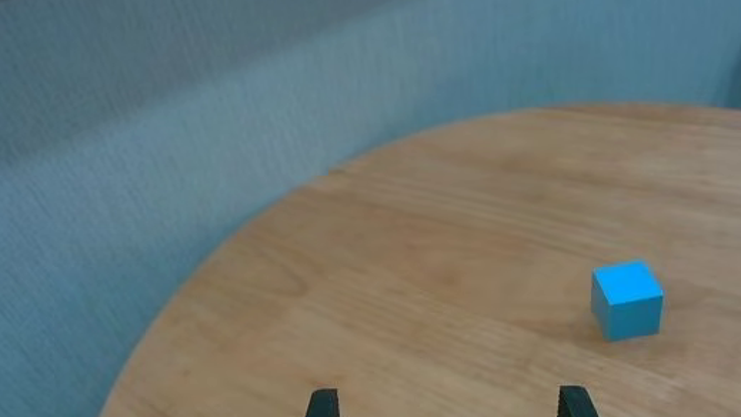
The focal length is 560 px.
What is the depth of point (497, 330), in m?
0.34
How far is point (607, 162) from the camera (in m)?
0.46
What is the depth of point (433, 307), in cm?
36.7
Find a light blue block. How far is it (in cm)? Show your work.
Pixel: (627, 294)
Opposite edges: (591, 306), (663, 294)
Size in the image = √((663 - 591)² + (306 - 294)²) = 73 px
Physical size ≈ 4.2 cm
Distance from the camera = focal length · physical size / size in the image = 560 · 4.2 / 73 = 32.2 cm
